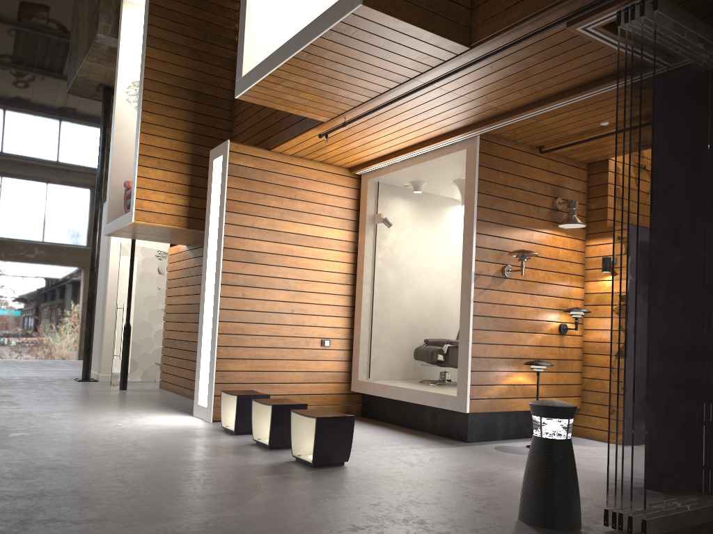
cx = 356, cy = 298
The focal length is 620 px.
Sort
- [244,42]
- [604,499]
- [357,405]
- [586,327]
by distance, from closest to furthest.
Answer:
[604,499]
[244,42]
[586,327]
[357,405]

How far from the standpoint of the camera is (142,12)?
8.88 meters

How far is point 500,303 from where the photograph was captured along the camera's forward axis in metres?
6.15

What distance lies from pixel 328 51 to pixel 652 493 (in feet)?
11.7

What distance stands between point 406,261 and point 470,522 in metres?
4.74

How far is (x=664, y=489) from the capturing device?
11.0ft

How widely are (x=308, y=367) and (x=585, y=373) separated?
123 inches

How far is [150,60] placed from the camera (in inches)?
294

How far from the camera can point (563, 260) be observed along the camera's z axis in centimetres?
671

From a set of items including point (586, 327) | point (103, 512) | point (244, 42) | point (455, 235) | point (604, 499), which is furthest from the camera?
point (455, 235)

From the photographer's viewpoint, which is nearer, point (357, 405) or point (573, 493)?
point (573, 493)

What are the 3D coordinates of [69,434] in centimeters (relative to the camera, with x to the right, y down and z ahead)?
(-256, 122, 550)

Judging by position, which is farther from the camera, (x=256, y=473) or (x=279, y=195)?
(x=279, y=195)

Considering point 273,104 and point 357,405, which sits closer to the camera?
point 273,104

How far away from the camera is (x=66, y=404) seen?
294 inches

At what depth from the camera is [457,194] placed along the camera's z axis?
26.6ft

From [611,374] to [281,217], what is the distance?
450 cm

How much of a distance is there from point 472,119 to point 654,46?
240 cm

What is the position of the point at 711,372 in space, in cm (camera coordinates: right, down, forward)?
(211, 44, 366)

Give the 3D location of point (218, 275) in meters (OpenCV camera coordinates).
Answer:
(-1.50, -0.24, 6.71)

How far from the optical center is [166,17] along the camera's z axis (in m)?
7.61

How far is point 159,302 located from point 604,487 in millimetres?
8394

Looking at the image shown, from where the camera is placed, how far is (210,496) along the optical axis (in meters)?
3.73
